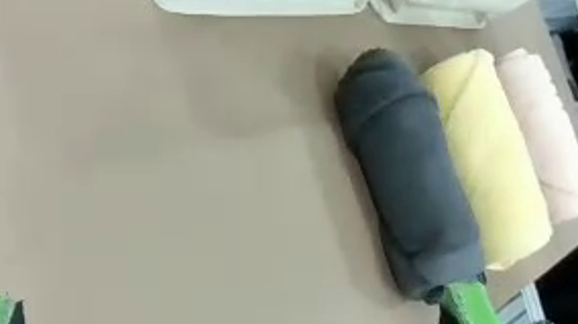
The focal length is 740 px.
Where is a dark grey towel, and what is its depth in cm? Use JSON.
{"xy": [389, 115], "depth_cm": 57.2}
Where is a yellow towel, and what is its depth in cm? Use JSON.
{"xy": [483, 135], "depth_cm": 69.2}
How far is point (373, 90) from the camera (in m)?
0.580
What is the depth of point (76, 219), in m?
0.400
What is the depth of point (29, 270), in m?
0.367
